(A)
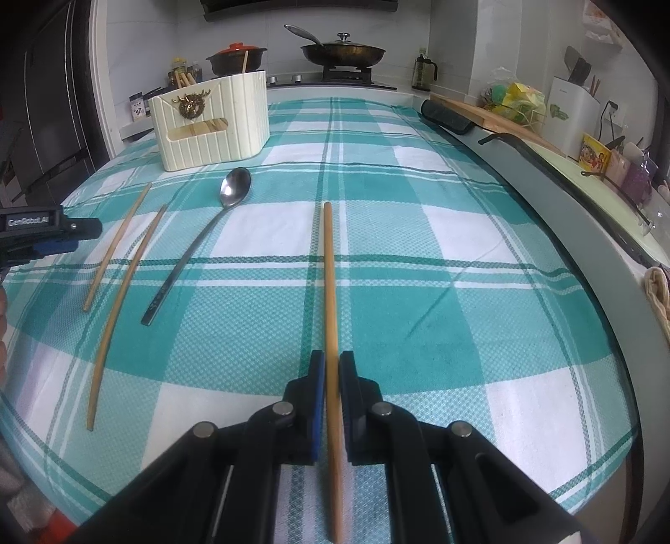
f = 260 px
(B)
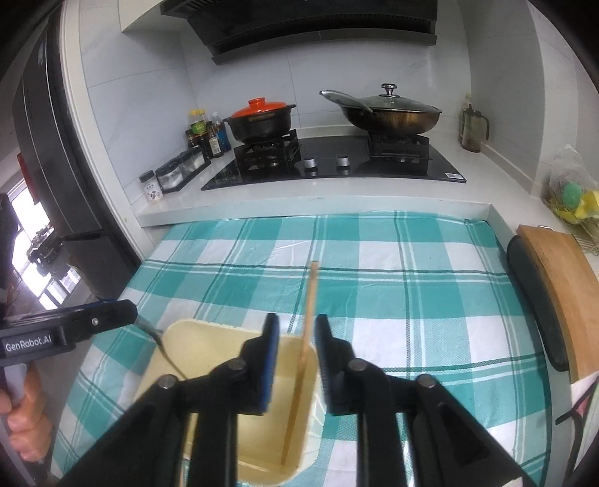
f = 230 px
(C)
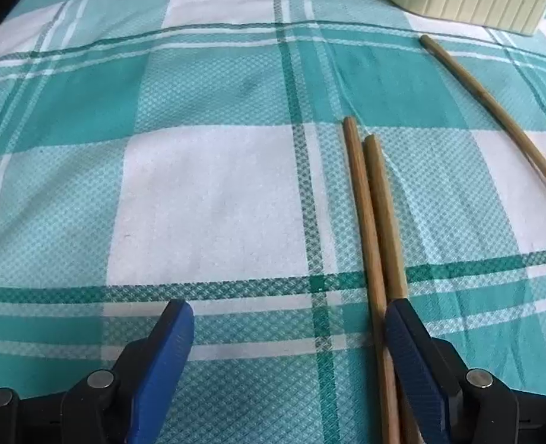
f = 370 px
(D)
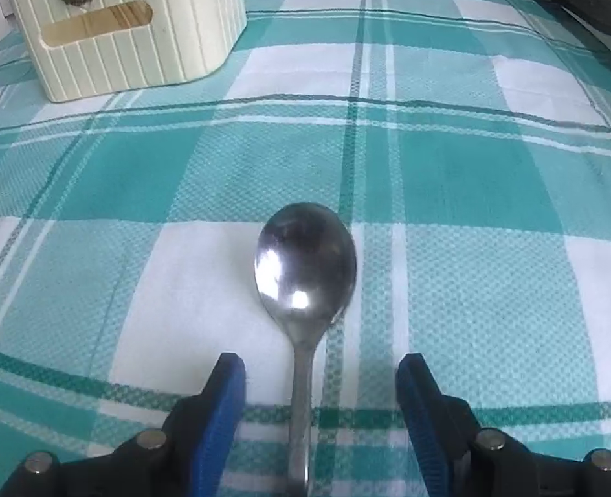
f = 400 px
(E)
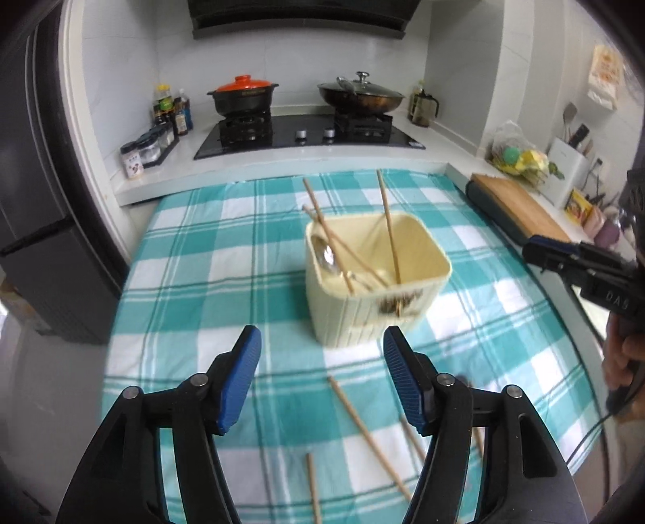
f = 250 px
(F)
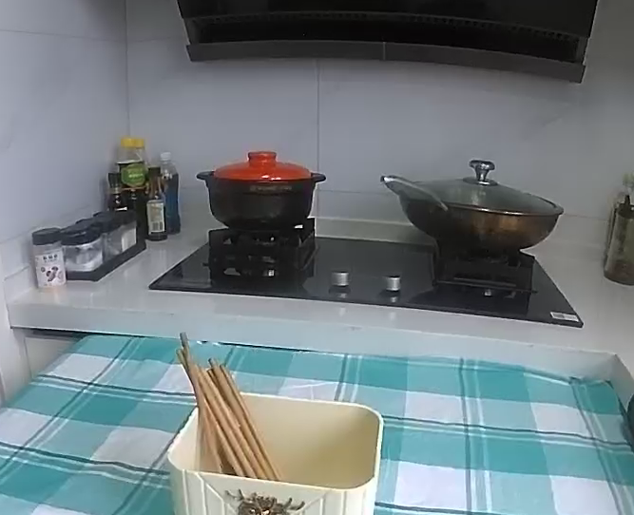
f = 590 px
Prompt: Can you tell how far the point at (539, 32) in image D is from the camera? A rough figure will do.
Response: 30 cm.

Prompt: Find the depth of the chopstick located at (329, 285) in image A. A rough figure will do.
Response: 16 cm.

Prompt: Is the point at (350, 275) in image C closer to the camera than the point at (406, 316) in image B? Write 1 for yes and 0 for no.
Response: 1

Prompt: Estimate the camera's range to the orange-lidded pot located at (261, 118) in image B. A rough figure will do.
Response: 58 cm.

